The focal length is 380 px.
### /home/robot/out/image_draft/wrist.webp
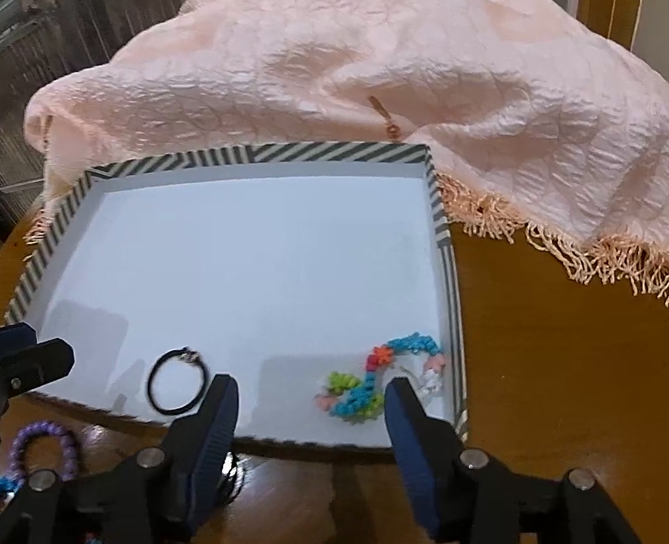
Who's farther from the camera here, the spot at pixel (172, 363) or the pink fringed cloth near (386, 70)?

The pink fringed cloth near (386, 70).

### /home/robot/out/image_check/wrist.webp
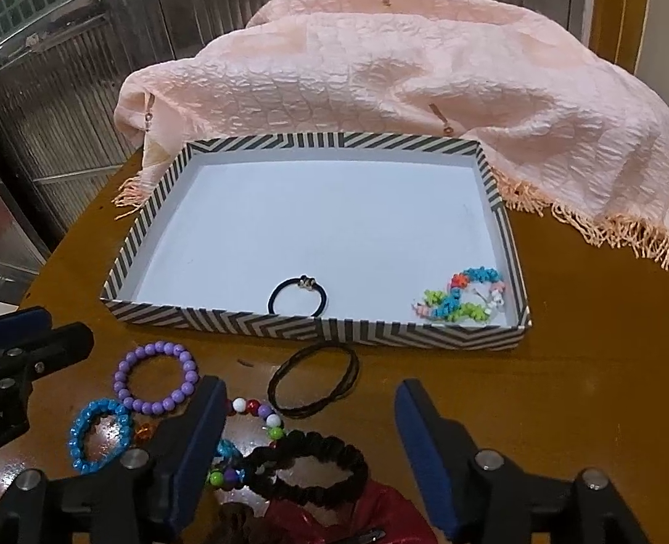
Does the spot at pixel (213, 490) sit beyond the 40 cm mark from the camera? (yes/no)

No.

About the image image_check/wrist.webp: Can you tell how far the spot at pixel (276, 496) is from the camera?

~19.4 cm.

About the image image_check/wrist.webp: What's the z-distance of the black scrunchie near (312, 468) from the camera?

~21.4 cm.

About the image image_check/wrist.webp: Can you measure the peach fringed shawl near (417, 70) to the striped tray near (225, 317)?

~35.6 cm.

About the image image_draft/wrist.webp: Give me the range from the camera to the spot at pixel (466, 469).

~7.1 cm.

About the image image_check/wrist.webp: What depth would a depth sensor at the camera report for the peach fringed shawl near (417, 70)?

~39.9 cm.

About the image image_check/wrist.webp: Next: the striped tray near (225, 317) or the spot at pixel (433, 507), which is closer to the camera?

The spot at pixel (433, 507).

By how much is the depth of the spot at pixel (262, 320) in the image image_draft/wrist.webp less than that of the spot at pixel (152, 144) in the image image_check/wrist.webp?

14.4 cm.

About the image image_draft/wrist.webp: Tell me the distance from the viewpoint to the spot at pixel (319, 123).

~31.6 cm.

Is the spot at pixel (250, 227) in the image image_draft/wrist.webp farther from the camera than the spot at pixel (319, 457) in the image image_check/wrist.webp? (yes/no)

Yes.

